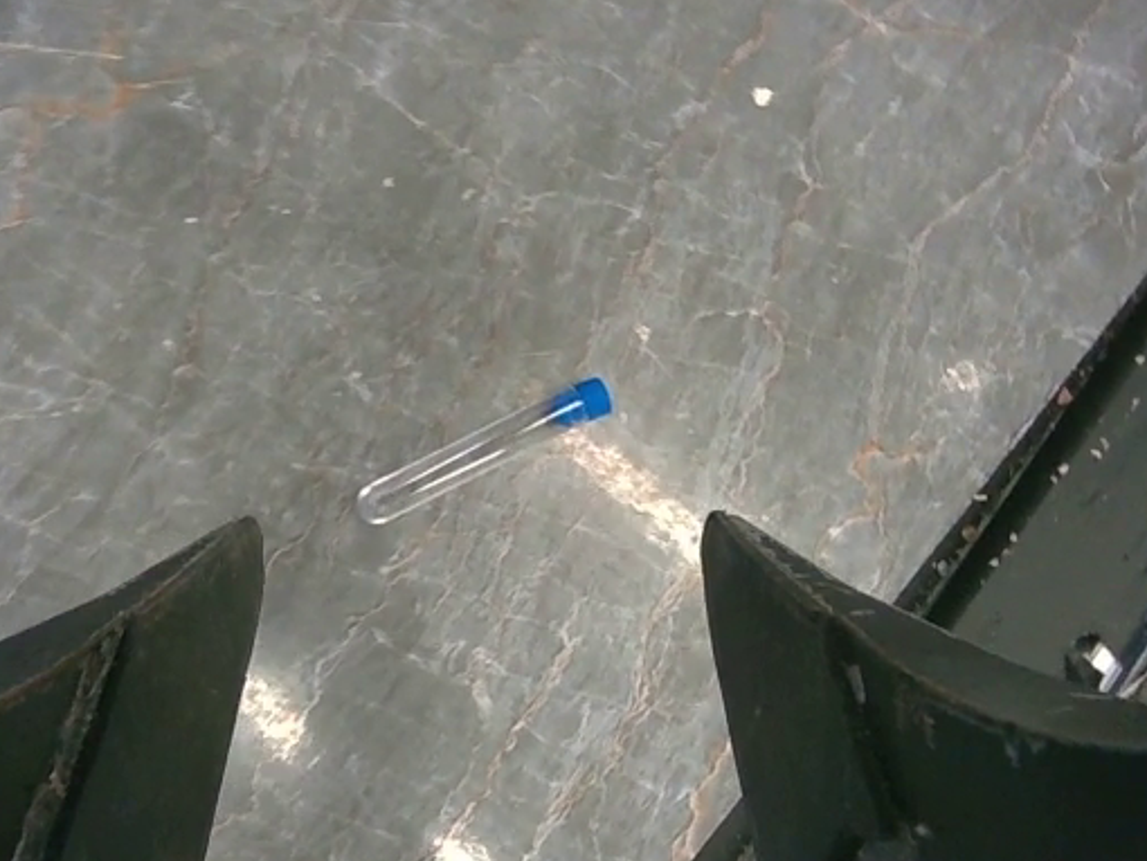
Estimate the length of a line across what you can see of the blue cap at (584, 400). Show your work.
Real size ≈ 1.8 cm
Edges: (553, 409), (607, 394)
Size in pixels = √((607 − 553)² + (409 − 394)²) = 56 px
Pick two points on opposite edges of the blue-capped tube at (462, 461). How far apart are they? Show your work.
Real size ≈ 8.4 cm
Edges: (361, 511), (605, 391)
Size in pixels = √((605 − 361)² + (511 − 391)²) = 272 px
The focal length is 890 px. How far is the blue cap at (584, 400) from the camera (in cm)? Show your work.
Distance from the camera = focal length × real size / size in pixels = 890 × 1.8 / 56 = 28.6 cm
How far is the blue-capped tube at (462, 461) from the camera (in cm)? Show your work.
Distance from the camera = focal length × real size / size in pixels = 890 × 8.4 / 272 = 27.5 cm
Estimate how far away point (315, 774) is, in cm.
26.1
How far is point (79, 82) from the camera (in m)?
0.27
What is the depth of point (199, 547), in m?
0.13
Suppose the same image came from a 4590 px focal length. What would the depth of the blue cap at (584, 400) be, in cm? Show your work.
Distance from the camera = focal length × real size / size in pixels = 4590 × 1.8 / 56 = 147.5 cm
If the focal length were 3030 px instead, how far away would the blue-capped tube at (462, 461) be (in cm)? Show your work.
Distance from the camera = focal length × real size / size in pixels = 3030 × 8.4 / 272 = 93.6 cm
